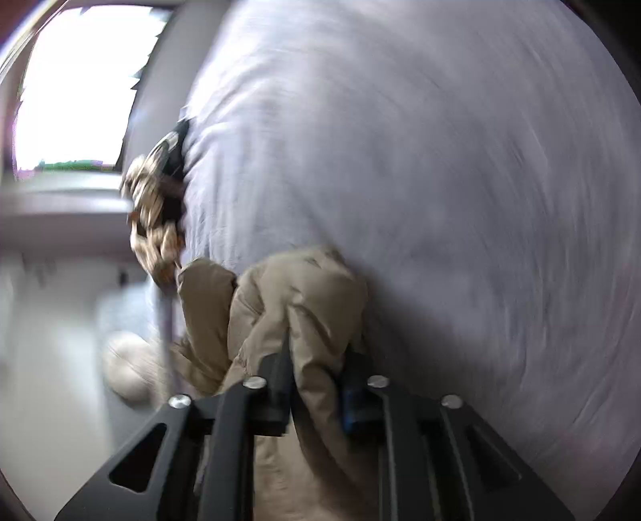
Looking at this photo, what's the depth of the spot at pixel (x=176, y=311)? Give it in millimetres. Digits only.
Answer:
687
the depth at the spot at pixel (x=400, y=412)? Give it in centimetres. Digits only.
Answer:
6
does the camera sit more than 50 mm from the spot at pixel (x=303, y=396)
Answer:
Yes
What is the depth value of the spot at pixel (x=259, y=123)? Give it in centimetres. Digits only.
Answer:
25
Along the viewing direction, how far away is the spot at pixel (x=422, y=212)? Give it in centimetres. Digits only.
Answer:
11
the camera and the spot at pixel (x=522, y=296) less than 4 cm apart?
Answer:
No
